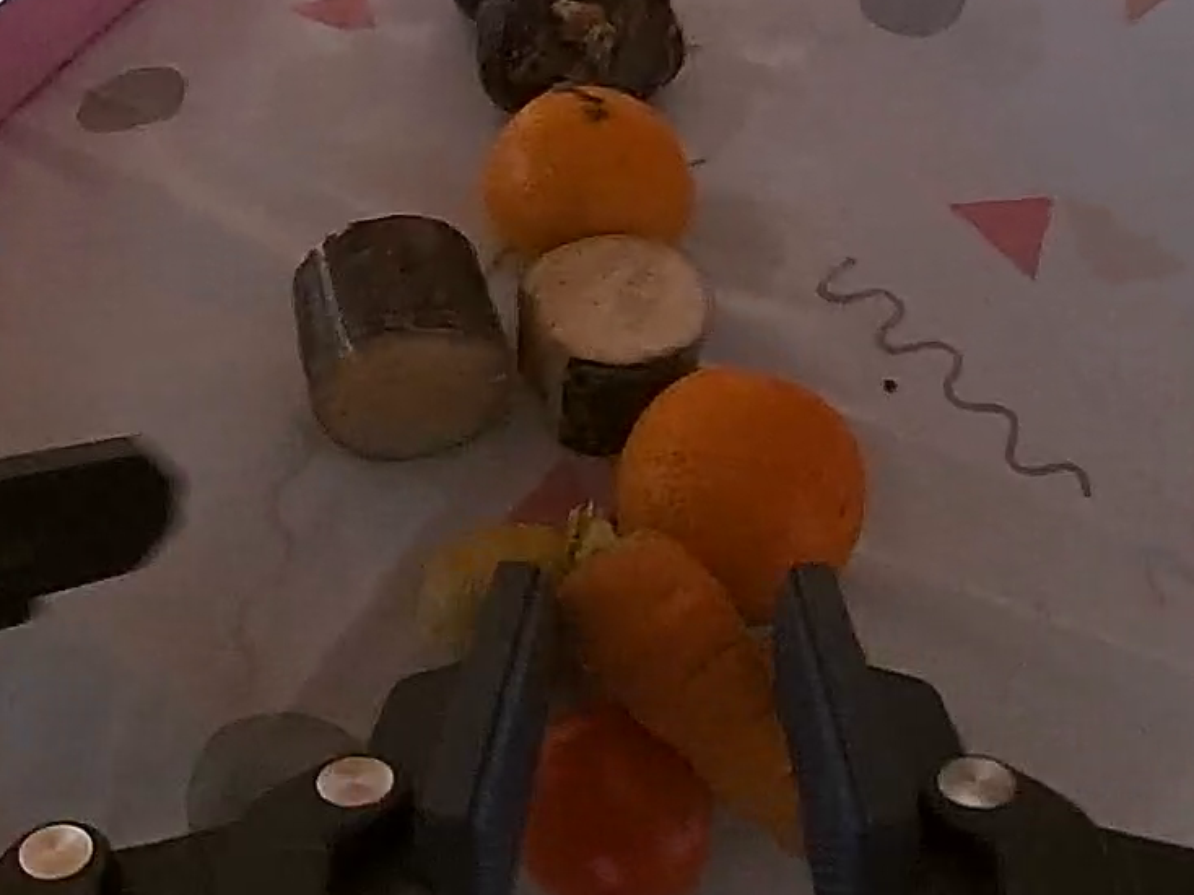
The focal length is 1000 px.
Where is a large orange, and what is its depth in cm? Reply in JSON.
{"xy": [742, 462], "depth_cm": 14.2}
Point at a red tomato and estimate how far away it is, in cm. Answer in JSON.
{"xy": [615, 837], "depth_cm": 11.6}
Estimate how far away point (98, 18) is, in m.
0.246
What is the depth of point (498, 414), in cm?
17.5
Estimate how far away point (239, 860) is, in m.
0.066
